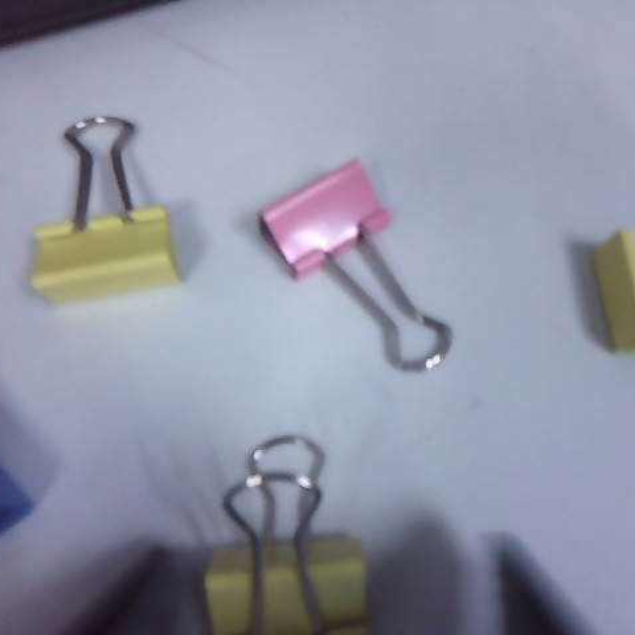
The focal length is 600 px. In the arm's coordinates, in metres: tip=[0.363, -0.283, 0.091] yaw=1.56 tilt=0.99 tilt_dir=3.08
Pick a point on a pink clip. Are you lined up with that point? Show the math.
Pink clip: pixel (319, 221)
Spot straight below the gripper: (334, 564)
Error right in the picture ≈ -0.008 m
Error up in the picture ≈ 0.065 m
Picture right, in the arm's axes = (cos(yaw), sin(yaw)) = (cos(1.56), sin(1.56)) = (0.011, 1.000)
Picture up, in the arm's axes = (-sin(yaw), cos(yaw)) = (-1.000, 0.011)
Move = error right * picture right + error up * picture up = -0.008 * (0.011, 1.000) + 0.065 * (-1.000, 0.011) = (-0.065, -0.007) m
Goal = tip + move = (0.363, -0.283) + (-0.065, -0.007) = (0.298, -0.290) m
Distance to move = sqrt((-0.065)^2 + (-0.007)^2) = 0.065 m
Lined up (within 0.02 m)? 0.065 >= 0.02, so no
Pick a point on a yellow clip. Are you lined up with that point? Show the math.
Yellow clip: pixel (110, 254)
Spot straight below the gripper: (334, 564)
Error right in the picture ≈ -0.047 m
Error up in the picture ≈ 0.054 m
Picture right, in the arm's axes = (cos(yaw), sin(yaw)) = (cos(1.56), sin(1.56)) = (0.011, 1.000)
Picture up, in the arm's axes = (-sin(yaw), cos(yaw)) = (-1.000, 0.011)
Move = error right * picture right + error up * picture up = -0.047 * (0.011, 1.000) + 0.054 * (-1.000, 0.011) = (-0.055, -0.046) m
Goal = tip + move = (0.363, -0.283) + (-0.055, -0.046) = (0.308, -0.329) m
Distance to move = sqrt((-0.055)^2 + (-0.046)^2) = 0.072 m
Lined up (within 0.02 m)? 0.072 >= 0.02, so no
